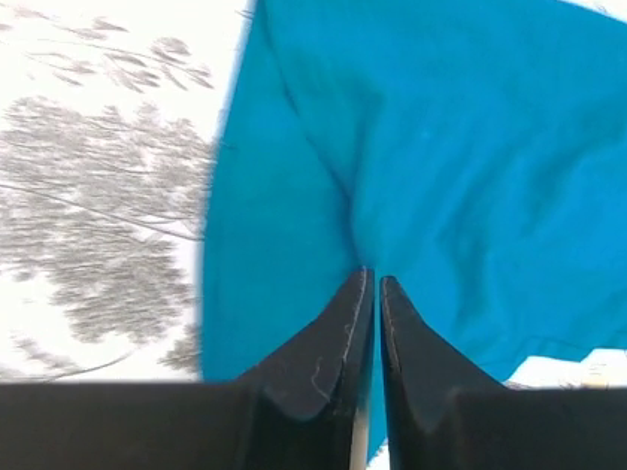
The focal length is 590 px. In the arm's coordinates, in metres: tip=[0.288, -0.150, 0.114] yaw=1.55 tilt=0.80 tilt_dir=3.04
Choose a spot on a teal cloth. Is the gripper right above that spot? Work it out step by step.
Teal cloth: pixel (574, 185)
Going straight down, the gripper lands at: (357, 245)
Error right in the picture ~ 0.085 m
Error up in the picture ~ 0.024 m
Picture right, in the arm's axes = (cos(yaw), sin(yaw)) = (cos(1.55), sin(1.55)) = (0.021, 1.000)
Picture up, in the arm's axes = (-sin(yaw), cos(yaw)) = (-1.000, 0.021)
Move = error right * picture right + error up * picture up = 0.085 * (0.021, 1.000) + 0.024 * (-1.000, 0.021) = (-0.022, 0.086) m
Target = tip + move = (0.288, -0.150) + (-0.022, 0.086) = (0.266, -0.064) m
Length of the move = sqrt((-0.022)**2 + 0.086**2) = 0.089 m
Lined up (within 0.02 m)? 0.089 >= 0.02, so no
